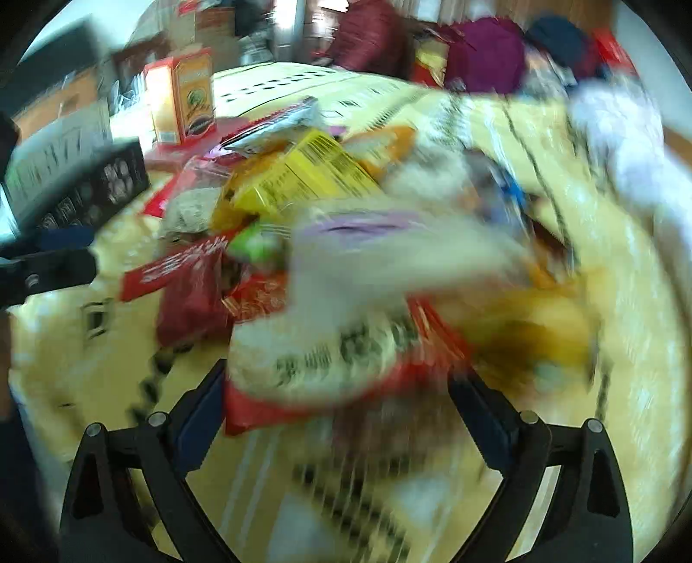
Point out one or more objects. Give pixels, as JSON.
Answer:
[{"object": "blurred white packet", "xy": [389, 253]}]

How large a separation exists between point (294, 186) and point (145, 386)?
0.146 metres

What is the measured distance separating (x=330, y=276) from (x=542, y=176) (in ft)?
1.601

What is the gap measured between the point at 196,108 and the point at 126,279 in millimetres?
285

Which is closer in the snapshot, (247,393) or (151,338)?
(247,393)

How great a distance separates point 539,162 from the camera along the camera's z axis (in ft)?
1.291

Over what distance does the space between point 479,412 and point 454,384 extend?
0.017 metres

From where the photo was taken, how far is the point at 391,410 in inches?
4.92

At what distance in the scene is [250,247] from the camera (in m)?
0.133

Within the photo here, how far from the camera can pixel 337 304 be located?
93 mm

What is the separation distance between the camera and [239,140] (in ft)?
0.545

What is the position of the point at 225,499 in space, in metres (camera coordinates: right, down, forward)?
(-0.055, 0.097, 0.083)

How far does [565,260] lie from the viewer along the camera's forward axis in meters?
0.181

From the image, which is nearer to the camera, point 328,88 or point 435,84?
point 328,88

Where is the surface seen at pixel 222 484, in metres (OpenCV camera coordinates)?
(-0.058, 0.092, 0.088)

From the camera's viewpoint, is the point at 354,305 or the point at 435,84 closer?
the point at 354,305

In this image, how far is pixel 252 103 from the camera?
0.436 metres

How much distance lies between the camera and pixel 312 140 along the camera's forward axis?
15.3 cm
